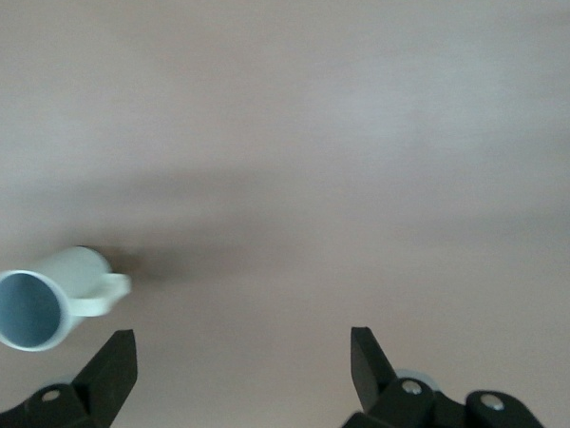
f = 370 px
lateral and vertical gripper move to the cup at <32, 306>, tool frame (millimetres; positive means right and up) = -240, -79
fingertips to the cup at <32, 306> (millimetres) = 336
